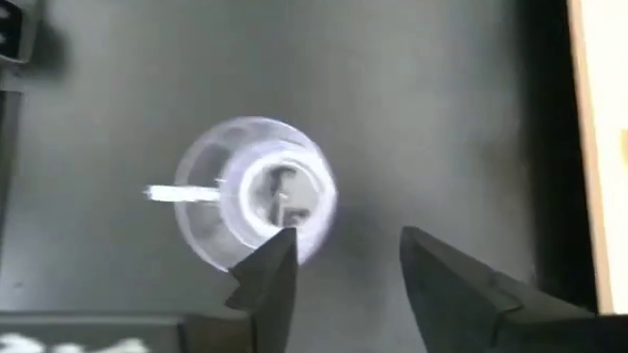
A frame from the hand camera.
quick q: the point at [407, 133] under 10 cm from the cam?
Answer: no
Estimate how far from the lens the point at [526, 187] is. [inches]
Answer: around 8.6 in
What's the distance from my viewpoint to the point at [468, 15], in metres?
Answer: around 0.228 m
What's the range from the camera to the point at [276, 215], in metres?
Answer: around 0.229 m
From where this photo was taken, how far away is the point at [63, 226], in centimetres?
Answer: around 25.2 cm
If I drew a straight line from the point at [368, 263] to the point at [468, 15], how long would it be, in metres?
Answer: around 0.177 m
